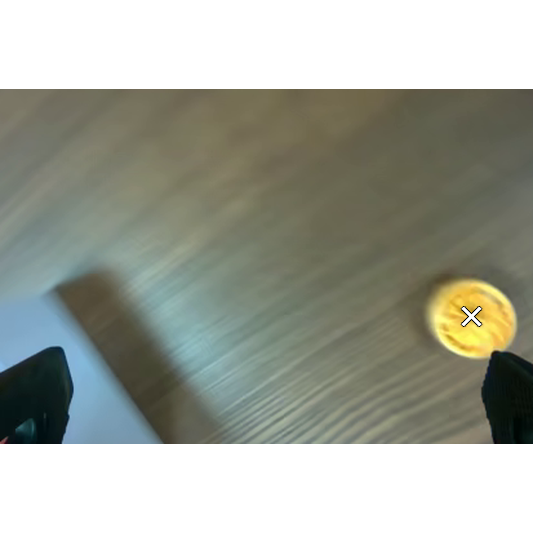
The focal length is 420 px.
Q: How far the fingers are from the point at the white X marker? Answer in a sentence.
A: I estimate 22.6 cm.
